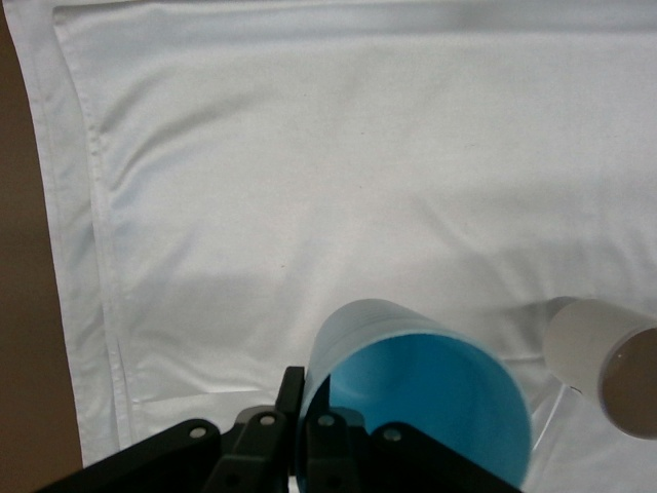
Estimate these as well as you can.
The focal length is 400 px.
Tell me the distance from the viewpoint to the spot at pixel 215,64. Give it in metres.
0.342 m.
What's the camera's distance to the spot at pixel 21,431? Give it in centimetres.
39.0 cm.
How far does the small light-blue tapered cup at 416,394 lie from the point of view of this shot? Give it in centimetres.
19.7 cm.
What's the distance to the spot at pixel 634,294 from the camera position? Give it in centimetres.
39.2 cm.
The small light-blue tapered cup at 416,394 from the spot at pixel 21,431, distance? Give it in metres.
0.412 m.
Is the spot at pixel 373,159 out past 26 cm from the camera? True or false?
True.
